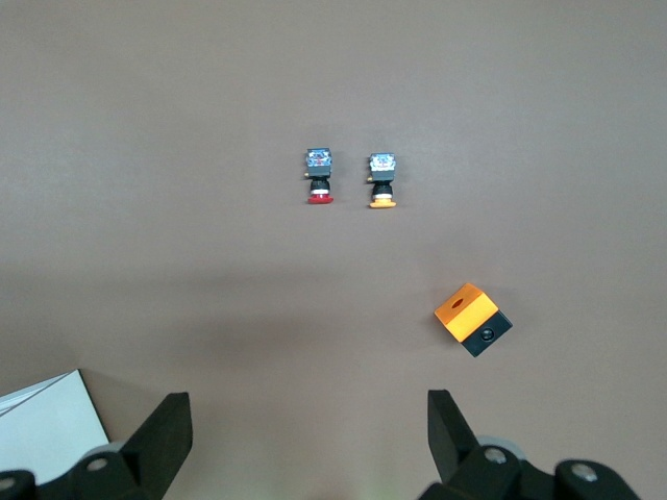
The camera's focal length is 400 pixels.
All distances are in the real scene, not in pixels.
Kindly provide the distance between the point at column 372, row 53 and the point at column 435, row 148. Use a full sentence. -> The actual distance between the point at column 372, row 53 and the point at column 435, row 148 is close to 16.6 cm.
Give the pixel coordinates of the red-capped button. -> column 320, row 177
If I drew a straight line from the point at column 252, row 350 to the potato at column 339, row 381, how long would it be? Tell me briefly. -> I don't see any potato in this image.
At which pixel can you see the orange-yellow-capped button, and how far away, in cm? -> column 383, row 180, 58.6 cm
